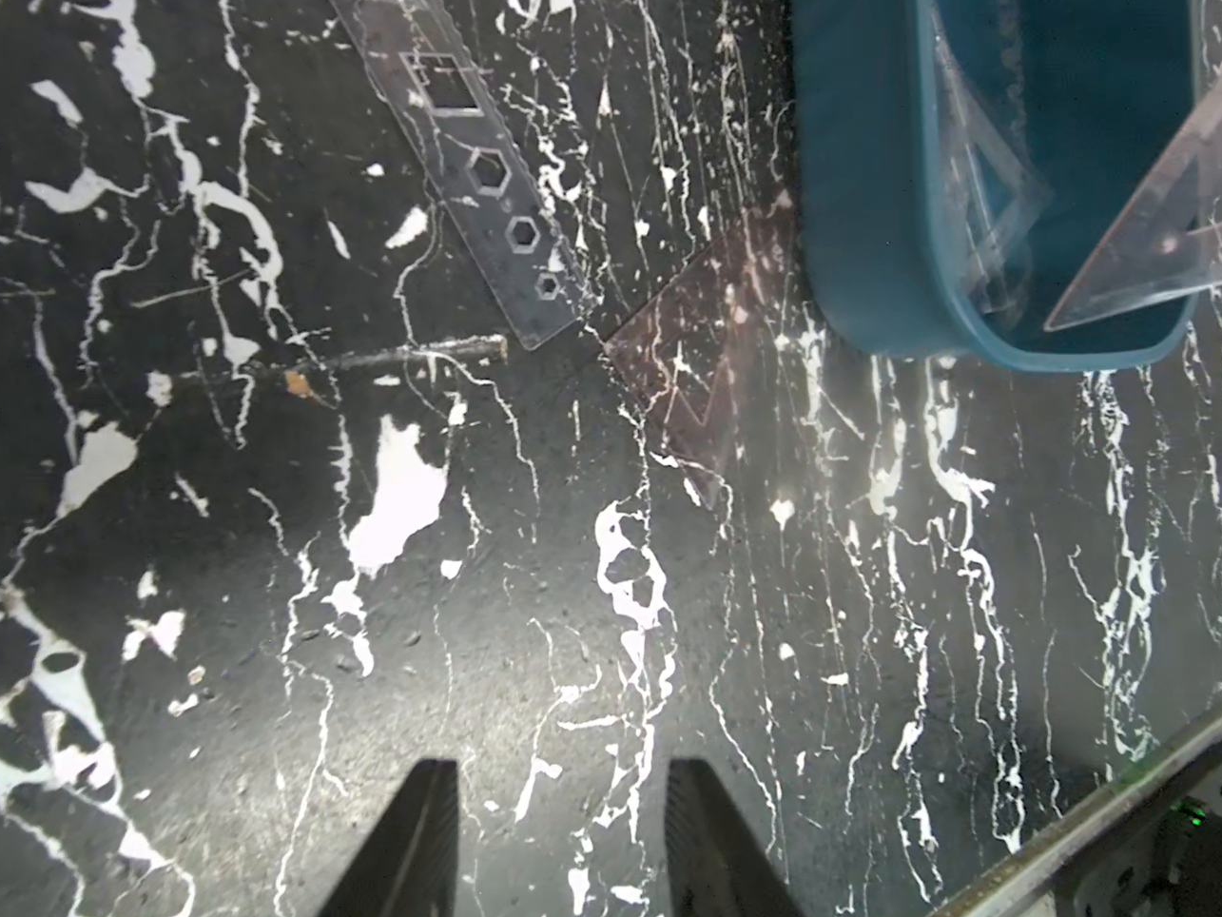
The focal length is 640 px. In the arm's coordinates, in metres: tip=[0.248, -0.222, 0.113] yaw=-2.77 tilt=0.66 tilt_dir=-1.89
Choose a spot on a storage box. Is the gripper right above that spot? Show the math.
Storage box: at (852, 122)
Going straight down, the gripper lands at: (413, 625)
Offset right in the picture ≈ 0.137 m
Offset up in the picture ≈ 0.151 m
Picture right, in the arm's axes = (cos(yaw), sin(yaw)) = (cos(-2.77), sin(-2.77)) = (-0.932, -0.363)
Picture up, in the arm's axes = (-sin(yaw), cos(yaw)) = (0.363, -0.932)
Move = offset right * picture right + offset up * picture up = 0.137 * (-0.932, -0.363) + 0.151 * (0.363, -0.932) = (-0.073, -0.190) m
New position = tip + move = (0.248, -0.222) + (-0.073, -0.190) = (0.175, -0.412) m
Distance to move = sqrt((-0.073)^2 + (-0.190)^2) = 0.204 m
Lined up (within 0.02 m)? 0.204 >= 0.02, so no
